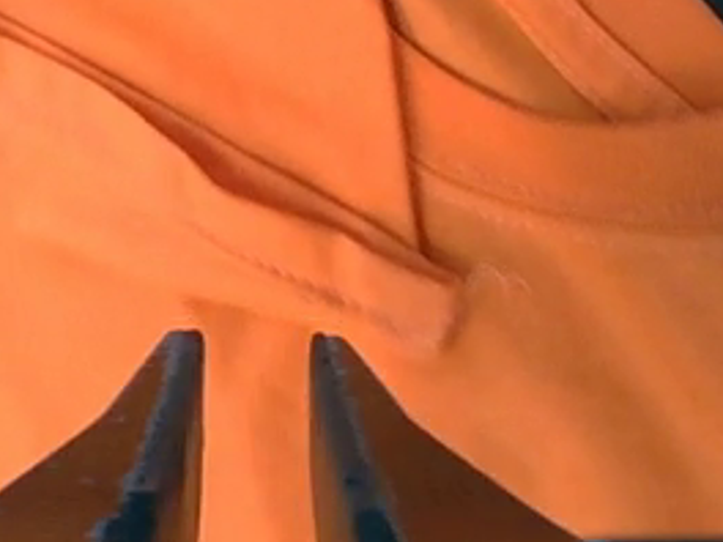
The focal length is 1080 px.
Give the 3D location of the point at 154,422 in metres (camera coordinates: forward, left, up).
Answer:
(0.112, 0.022, -0.016)

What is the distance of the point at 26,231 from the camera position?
251 mm

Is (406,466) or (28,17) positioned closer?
(406,466)

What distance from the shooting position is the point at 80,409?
0.262 meters

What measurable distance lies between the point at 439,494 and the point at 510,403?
120 mm

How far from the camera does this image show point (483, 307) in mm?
211

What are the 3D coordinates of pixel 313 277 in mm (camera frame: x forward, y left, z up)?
(218, 10, -1)

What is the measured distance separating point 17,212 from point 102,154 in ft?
0.100

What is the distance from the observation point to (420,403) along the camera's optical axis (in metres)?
0.219

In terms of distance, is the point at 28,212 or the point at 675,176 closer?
the point at 675,176

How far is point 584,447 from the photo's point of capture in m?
0.205

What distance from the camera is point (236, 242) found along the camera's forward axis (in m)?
0.224

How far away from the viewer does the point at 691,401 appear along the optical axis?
0.195 metres

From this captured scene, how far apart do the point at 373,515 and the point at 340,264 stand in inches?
4.80

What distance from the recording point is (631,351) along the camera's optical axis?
0.652ft

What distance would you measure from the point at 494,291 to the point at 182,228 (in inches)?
2.73

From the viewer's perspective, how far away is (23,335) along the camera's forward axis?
26.8 cm

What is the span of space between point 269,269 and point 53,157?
0.061 meters

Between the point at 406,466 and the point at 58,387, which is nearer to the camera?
the point at 406,466

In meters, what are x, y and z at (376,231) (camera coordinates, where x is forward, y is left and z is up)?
(0.214, -0.003, 0.008)

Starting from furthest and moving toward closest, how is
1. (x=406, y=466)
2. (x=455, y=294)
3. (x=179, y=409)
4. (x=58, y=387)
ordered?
(x=58, y=387) → (x=455, y=294) → (x=179, y=409) → (x=406, y=466)

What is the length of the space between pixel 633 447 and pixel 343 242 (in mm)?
66

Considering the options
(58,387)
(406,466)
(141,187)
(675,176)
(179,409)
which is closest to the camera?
(406,466)
